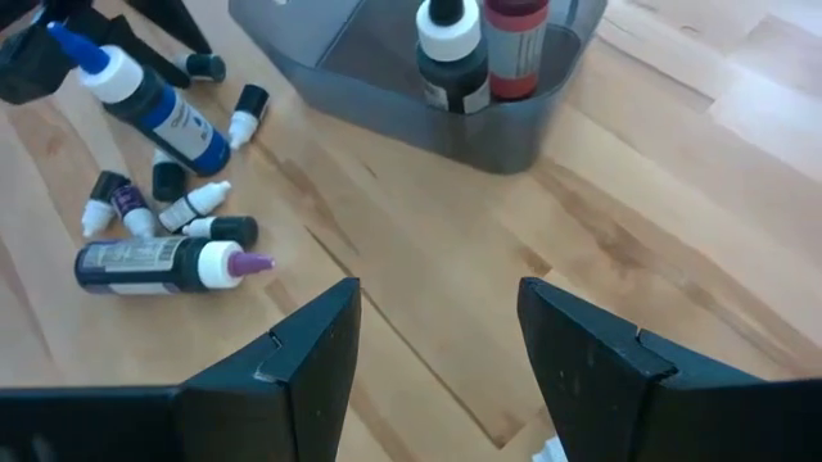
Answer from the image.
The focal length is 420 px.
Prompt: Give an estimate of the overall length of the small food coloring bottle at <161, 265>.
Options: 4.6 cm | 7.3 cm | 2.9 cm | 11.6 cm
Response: 11.6 cm

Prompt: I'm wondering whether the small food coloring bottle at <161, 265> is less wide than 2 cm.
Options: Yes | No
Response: No

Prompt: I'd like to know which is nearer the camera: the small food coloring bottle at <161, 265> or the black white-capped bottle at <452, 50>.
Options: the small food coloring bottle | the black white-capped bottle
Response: the black white-capped bottle

